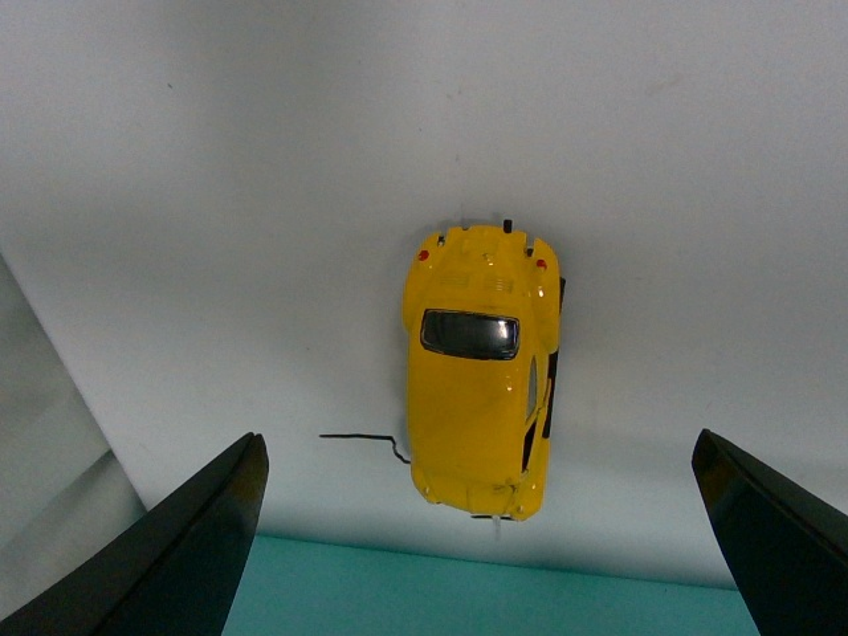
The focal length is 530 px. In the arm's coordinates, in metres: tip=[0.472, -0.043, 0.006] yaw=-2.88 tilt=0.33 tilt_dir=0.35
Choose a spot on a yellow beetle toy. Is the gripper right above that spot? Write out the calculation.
Yellow beetle toy: at (480, 370)
Spot straight below the gripper: (510, 328)
Offset right in the image ≈ -0.006 m
Offset up in the image ≈ -0.011 m
Image right, in the arm's axes = (cos(yaw), sin(yaw)) = (cos(-2.88), sin(-2.88)) = (-0.966, -0.259)
Image up, in the arm's axes = (-sin(yaw), cos(yaw)) = (0.259, -0.966)
Move = offset right · image right + offset up · image up = -0.006 · (-0.966, -0.259) + (-0.011) · (0.259, -0.966) = (0.003, 0.012) m
Target = tip + move = (0.472, -0.043) + (0.003, 0.012) = (0.475, -0.031) m
Distance to move = √(0.003² + 0.012²) = 0.012 m
Lined up (within 0.02 m)? 0.012 < 0.02, so yes
